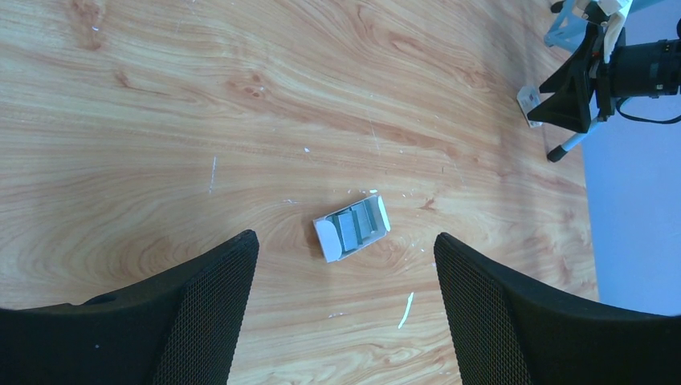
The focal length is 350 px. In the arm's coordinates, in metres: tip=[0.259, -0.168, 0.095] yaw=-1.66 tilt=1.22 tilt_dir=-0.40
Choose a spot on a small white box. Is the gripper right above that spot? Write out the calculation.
Small white box: at (348, 228)
Going straight down, the gripper lands at: (254, 248)
Offset right in the picture: about 0.065 m
Offset up in the picture: about 0.018 m
Picture right, in the arm's axes = (cos(yaw), sin(yaw)) = (cos(-1.66), sin(-1.66)) = (-0.089, -0.996)
Picture up, in the arm's axes = (-sin(yaw), cos(yaw)) = (0.996, -0.089)
Move = offset right * picture right + offset up * picture up = 0.065 * (-0.089, -0.996) + 0.018 * (0.996, -0.089) = (0.012, -0.066) m
Goal = tip + move = (0.259, -0.168) + (0.012, -0.066) = (0.271, -0.234) m
Distance to move = sqrt(0.012^2 + (-0.066)^2) = 0.067 m
Lined up (within 0.02 m)? 0.067 >= 0.02, so no
